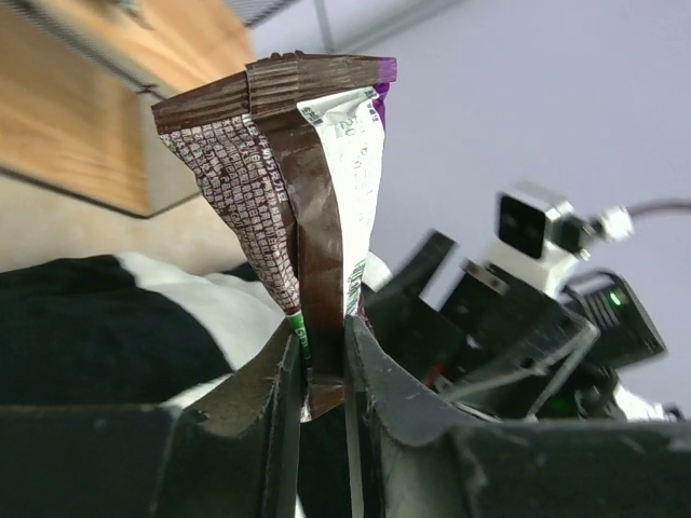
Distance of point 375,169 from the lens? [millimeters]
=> 125 mm
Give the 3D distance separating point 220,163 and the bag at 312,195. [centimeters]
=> 2.3 cm
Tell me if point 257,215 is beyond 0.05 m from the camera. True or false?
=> True
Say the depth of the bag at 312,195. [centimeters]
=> 11.5 cm
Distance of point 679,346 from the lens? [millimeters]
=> 800 mm
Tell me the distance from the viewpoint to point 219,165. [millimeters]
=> 108 mm
